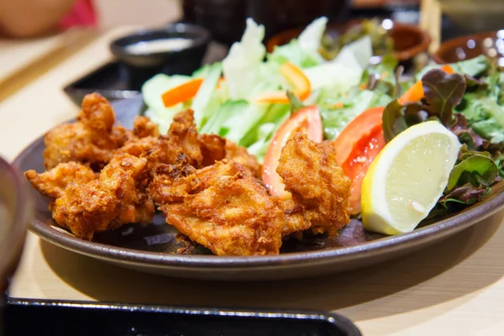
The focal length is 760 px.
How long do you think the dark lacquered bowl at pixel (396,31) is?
4.8 inches.
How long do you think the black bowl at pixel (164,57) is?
2.7 inches.
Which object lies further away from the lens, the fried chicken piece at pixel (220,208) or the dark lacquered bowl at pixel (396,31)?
The dark lacquered bowl.
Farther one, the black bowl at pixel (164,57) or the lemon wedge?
The black bowl.
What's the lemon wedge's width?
1.4 inches.
